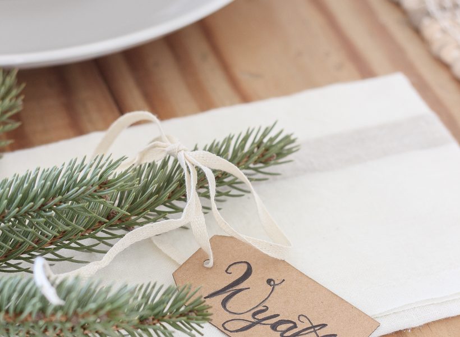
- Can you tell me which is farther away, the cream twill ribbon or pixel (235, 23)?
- pixel (235, 23)
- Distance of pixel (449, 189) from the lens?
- ~470 mm
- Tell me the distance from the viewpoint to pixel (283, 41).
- ~586 mm
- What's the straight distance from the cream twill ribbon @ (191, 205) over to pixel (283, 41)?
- ~220 mm
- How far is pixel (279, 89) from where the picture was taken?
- ~550 mm
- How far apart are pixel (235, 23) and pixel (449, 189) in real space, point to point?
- ~206 mm
